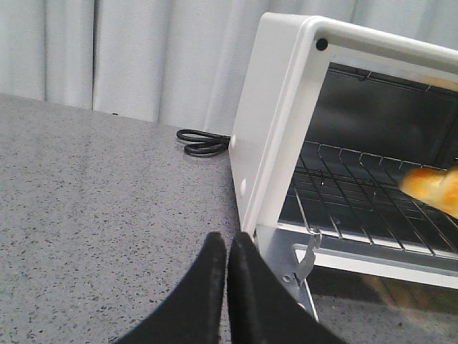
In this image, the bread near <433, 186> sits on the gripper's right.
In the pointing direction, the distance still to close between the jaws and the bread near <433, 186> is 17 centimetres.
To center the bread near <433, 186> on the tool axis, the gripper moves 17 centimetres right and 6 centimetres down.
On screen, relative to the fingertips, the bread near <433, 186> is higher.
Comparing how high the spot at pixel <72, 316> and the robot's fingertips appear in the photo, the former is lower.
